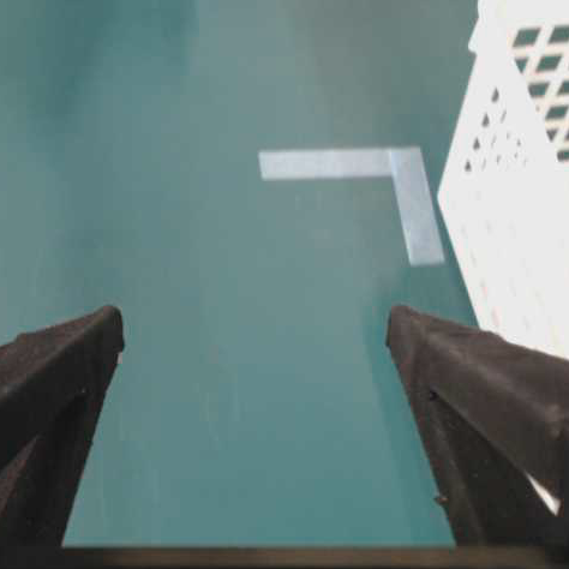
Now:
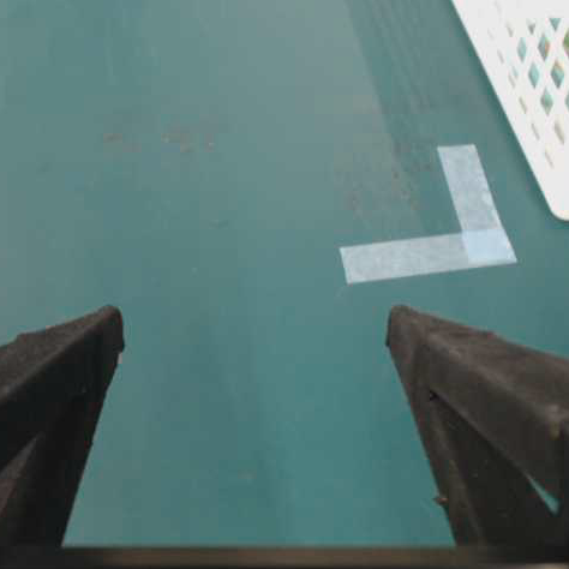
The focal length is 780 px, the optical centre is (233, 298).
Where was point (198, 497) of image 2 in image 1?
out of view
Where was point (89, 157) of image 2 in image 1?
out of view
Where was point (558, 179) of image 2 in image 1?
out of view
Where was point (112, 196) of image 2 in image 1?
out of view
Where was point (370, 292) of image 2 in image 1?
out of view
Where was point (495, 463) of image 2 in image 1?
on the gripper
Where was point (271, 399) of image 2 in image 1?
out of view
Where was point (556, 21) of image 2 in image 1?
out of view
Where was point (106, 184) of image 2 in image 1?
out of view
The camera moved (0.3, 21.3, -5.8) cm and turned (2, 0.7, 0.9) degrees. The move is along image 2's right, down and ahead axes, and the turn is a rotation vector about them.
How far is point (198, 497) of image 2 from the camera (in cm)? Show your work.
Same point in image 1: out of view, so can't triangulate
Depth ~ 27.3 cm
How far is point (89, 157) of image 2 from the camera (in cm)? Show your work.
Same point in image 1: out of view, so can't triangulate
Depth ~ 34.9 cm
